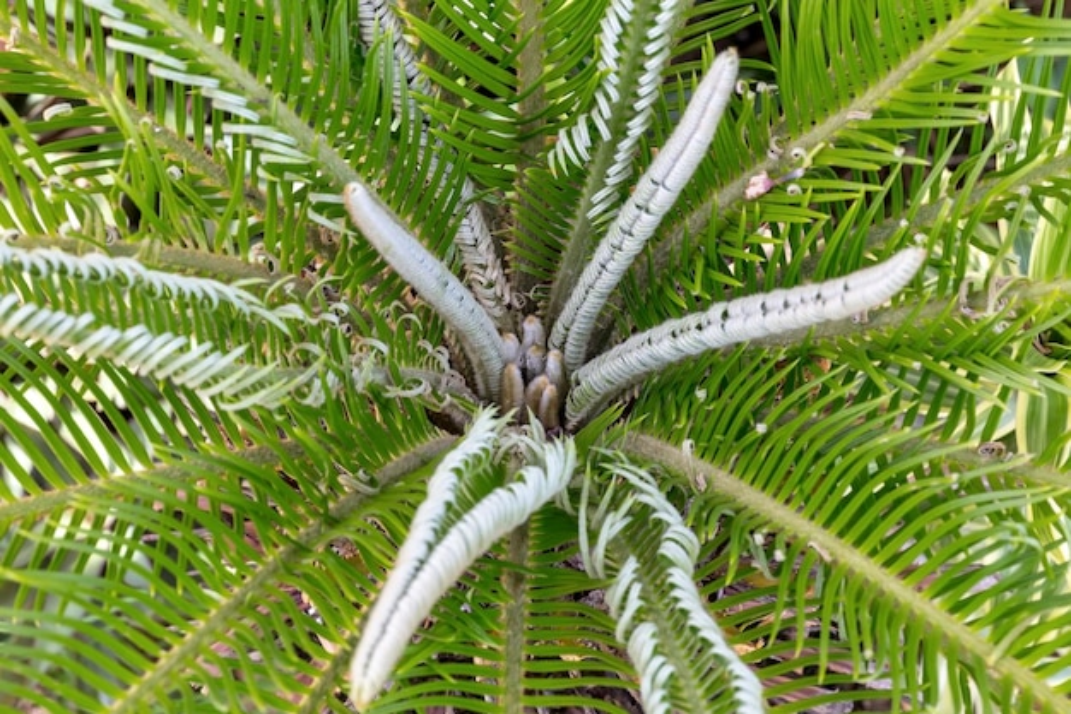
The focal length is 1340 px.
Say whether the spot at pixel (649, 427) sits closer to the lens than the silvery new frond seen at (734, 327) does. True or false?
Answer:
False
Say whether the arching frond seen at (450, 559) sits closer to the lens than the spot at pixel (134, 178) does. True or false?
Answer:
True
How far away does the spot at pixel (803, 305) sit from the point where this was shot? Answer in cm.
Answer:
Around 78.7 cm.
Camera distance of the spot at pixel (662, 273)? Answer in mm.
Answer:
1106 mm, roughly.
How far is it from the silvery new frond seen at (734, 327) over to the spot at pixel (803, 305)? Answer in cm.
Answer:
Close to 7.0 cm.
